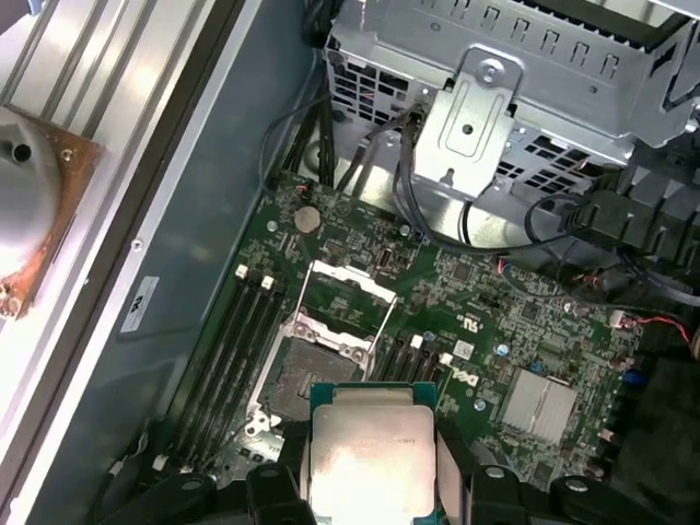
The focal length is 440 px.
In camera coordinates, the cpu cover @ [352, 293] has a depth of 0.33 m.
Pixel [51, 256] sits 0.35 m from the camera.
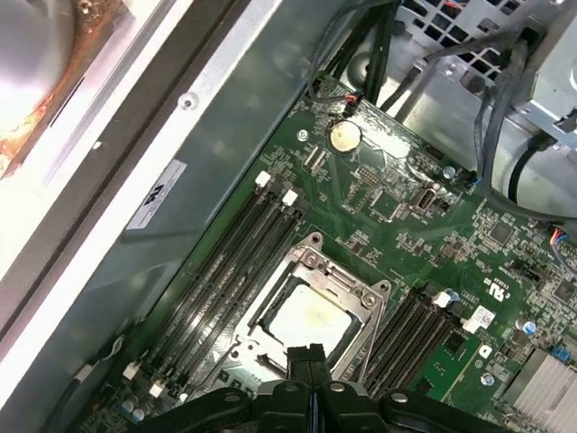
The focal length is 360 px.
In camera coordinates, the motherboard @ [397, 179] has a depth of 0.24 m.
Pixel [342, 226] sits 0.24 m from the camera.
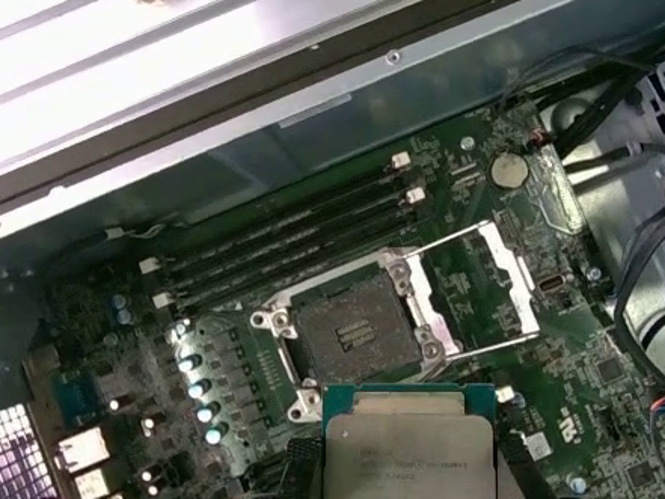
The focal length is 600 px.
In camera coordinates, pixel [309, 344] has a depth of 0.33 m.
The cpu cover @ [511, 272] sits 0.28 m from the camera.
